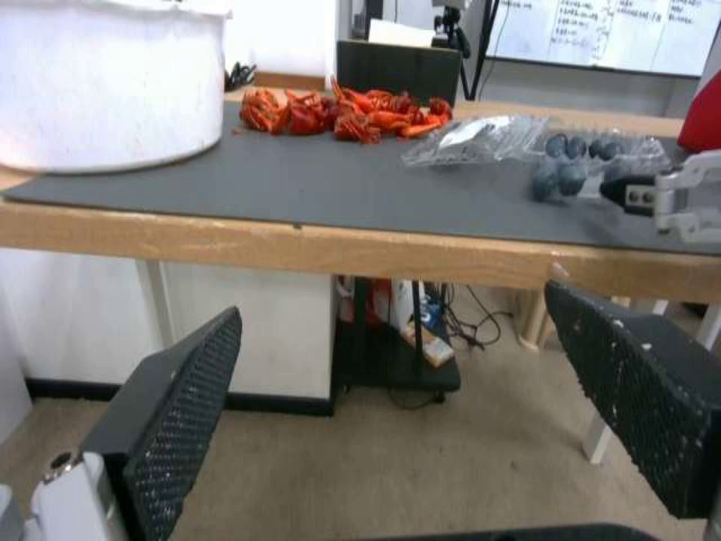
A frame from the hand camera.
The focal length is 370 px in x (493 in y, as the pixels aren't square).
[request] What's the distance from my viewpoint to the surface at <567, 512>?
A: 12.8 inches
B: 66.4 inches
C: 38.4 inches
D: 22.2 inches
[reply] C
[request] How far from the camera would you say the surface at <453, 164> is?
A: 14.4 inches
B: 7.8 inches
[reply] A
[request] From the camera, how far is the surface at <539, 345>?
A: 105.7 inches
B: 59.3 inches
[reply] B
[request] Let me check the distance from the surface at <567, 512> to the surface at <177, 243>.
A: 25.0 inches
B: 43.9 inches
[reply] B
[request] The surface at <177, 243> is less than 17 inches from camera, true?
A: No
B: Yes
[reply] B
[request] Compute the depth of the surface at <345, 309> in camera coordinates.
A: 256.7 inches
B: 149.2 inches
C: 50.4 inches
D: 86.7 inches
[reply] C
